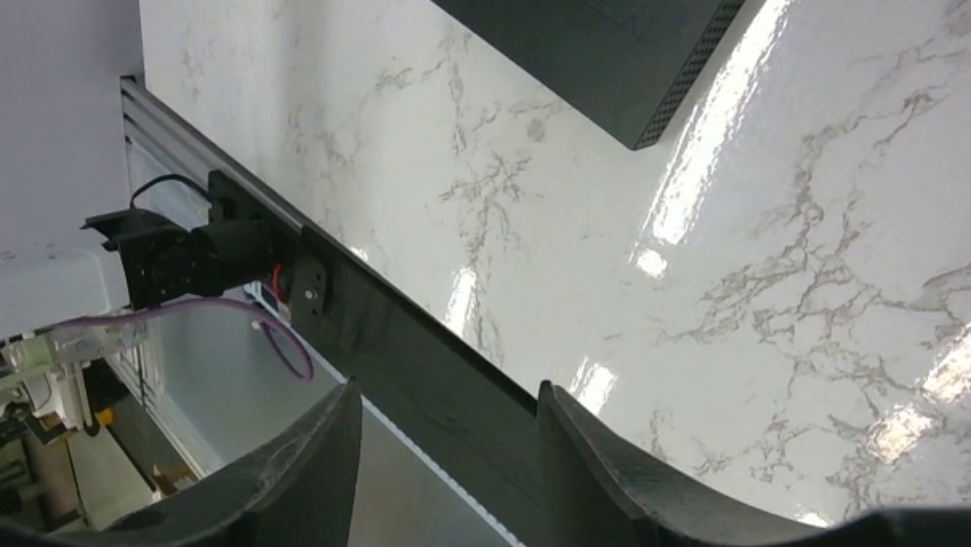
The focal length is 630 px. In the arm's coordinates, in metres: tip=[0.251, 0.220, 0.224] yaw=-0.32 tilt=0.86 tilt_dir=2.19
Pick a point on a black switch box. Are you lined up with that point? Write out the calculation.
Black switch box: pixel (612, 12)
Where the gripper would land if it went straight down: (759, 223)
Offset right in the image ≈ -0.071 m
Offset up in the image ≈ 0.091 m
Image right, in the arm's axes = (cos(yaw), sin(yaw)) = (cos(-0.32), sin(-0.32)) = (0.949, -0.315)
Image up, in the arm's axes = (-sin(yaw), cos(yaw)) = (0.315, 0.949)
Move = offset right × image right + offset up × image up = -0.071 × (0.949, -0.315) + 0.091 × (0.315, 0.949) = (-0.039, 0.109) m
Target = tip + move = (0.251, 0.220) + (-0.039, 0.109) = (0.212, 0.329) m
Distance to move = √((-0.039)² + 0.109²) = 0.116 m
Lined up (within 0.02 m)? 0.116 ≥ 0.02, so no
